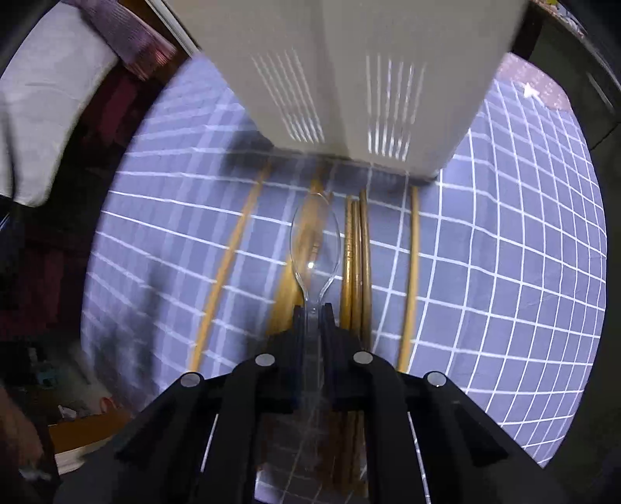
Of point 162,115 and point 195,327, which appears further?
point 162,115

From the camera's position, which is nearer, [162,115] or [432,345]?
[432,345]

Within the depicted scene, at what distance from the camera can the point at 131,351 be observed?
0.672 feet

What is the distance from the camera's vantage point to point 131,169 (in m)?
0.251

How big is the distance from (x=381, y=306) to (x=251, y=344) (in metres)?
0.105

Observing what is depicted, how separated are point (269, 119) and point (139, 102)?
140.1 cm

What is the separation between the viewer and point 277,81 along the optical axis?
0.100 metres

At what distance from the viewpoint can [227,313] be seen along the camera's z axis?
0.186 meters

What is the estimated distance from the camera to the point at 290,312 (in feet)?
0.575

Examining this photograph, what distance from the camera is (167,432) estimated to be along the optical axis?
44mm

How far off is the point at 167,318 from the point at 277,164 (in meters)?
0.179

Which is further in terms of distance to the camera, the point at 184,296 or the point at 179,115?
the point at 179,115

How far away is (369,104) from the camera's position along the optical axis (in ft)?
0.330

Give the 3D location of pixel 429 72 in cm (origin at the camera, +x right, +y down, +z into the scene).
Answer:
(4.9, -7.4, 6.6)

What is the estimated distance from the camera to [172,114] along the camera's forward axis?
0.252 metres

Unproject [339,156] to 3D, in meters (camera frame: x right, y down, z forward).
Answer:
(0.024, -0.075, 0.168)

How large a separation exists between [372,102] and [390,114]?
0.037ft

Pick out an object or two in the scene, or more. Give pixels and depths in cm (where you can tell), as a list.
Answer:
- holder (349, 70): 8.1 cm
- clear plastic spoon (315, 244)
